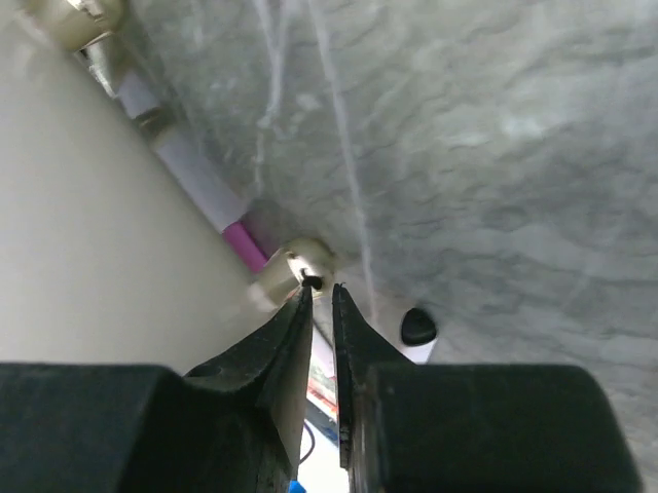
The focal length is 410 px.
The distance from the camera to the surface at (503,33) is 61 millimetres.
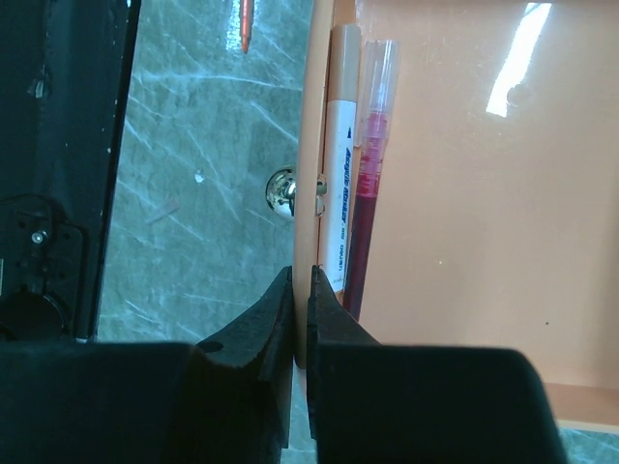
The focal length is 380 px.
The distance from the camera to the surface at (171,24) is 311 millimetres.
